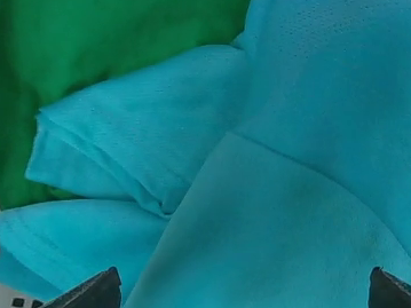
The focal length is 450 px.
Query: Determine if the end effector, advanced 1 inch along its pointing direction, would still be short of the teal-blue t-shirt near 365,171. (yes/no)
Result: Yes
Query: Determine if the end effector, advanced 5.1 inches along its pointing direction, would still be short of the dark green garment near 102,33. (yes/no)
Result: No
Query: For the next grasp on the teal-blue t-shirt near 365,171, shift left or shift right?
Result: Looks like right.
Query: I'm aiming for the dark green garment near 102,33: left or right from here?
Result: Hmm, left.
